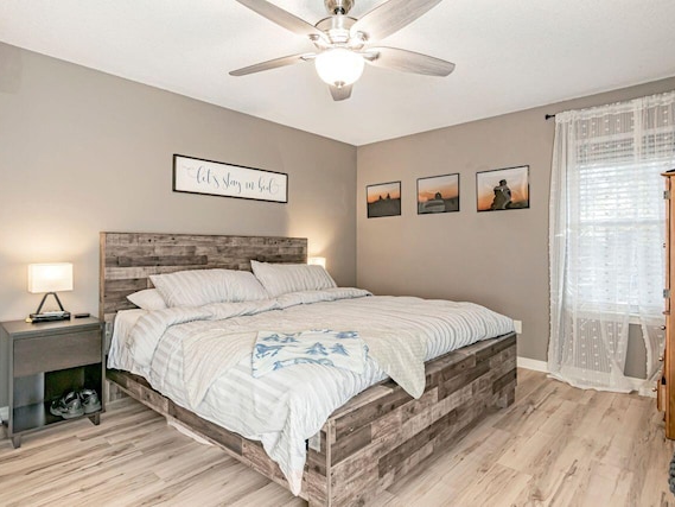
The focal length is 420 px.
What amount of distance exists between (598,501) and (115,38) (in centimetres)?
373

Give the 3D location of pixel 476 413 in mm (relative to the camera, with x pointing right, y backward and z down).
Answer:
(879, -2666, 1014)

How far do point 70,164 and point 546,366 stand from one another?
434 cm

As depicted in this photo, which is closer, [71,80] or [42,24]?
[42,24]

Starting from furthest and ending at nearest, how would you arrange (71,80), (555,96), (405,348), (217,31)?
(555,96) > (71,80) > (217,31) > (405,348)

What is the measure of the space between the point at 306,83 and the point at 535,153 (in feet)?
7.35

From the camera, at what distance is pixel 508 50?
2807mm

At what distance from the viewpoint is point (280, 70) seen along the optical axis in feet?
10.4

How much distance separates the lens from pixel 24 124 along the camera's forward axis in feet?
9.27

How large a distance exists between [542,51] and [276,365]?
266 cm

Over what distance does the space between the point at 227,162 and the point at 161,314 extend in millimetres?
1847

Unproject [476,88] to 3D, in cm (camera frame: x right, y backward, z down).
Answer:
(115, -349, -137)

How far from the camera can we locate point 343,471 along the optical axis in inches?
67.6

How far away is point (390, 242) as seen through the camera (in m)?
5.13

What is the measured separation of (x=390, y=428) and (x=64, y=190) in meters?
2.75

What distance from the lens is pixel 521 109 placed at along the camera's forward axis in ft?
13.2

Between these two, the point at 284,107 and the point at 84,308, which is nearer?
the point at 84,308

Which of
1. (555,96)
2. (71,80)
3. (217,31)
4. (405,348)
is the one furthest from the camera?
(555,96)

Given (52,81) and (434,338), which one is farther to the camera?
(52,81)

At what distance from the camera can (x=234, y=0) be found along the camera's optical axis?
2.23 meters

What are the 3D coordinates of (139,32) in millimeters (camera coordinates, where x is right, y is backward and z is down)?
(-1230, -2601, -1370)

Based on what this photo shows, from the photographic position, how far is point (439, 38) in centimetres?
264

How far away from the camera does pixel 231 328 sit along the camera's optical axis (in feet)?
8.16
